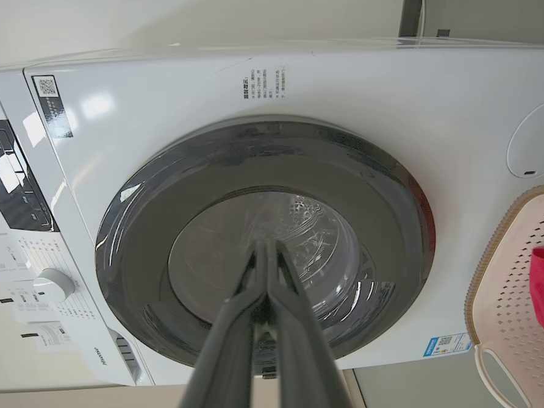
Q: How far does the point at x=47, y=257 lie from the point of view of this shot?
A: It's 0.417 meters away.
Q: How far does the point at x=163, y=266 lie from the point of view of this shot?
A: It's 0.416 meters away.
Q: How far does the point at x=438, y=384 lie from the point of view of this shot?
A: It's 0.805 meters away.
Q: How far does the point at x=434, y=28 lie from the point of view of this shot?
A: It's 0.621 meters away.
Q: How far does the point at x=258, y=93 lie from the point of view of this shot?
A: It's 0.321 meters away.
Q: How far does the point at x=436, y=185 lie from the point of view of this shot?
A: It's 0.405 meters away.
